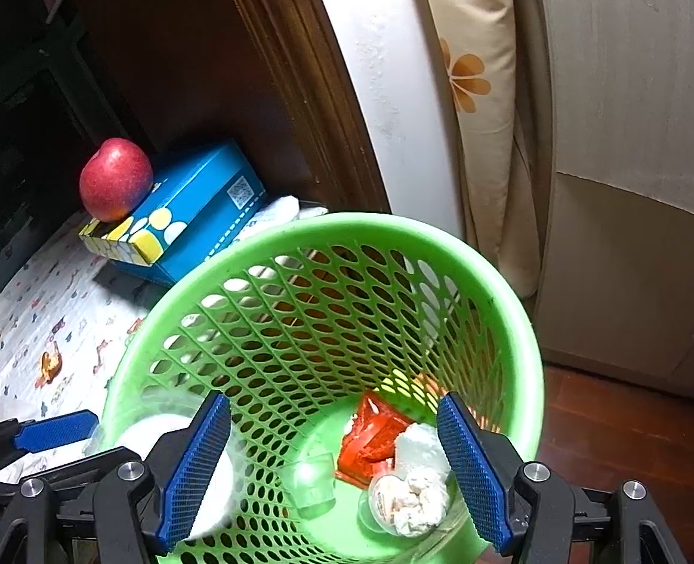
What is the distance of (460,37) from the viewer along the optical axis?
425 millimetres

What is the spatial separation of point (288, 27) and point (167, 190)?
19.7 centimetres

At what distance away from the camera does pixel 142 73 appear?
0.353 m

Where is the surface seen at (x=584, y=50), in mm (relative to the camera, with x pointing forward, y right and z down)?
(282, 263, -259)

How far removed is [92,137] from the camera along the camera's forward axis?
0.736 meters

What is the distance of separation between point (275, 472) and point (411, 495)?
150 mm

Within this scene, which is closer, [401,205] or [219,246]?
[219,246]

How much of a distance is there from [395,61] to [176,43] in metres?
0.291

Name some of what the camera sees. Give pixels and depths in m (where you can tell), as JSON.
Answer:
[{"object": "clear cup", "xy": [313, 481]}, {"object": "wrapper", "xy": [370, 446], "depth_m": 0.357}, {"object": "tissue", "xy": [418, 499], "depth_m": 0.289}]

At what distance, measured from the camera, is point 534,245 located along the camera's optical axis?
30.29 inches

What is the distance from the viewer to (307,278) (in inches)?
11.86

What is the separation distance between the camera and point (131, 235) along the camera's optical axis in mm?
296

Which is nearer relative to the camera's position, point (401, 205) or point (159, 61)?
point (159, 61)

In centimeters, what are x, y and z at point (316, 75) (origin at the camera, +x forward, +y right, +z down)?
(30.3, -2.6, -19.2)

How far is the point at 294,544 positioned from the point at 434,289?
0.855 ft

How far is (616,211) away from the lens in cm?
40.3

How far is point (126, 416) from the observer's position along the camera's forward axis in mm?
210

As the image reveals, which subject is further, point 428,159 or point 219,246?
point 428,159
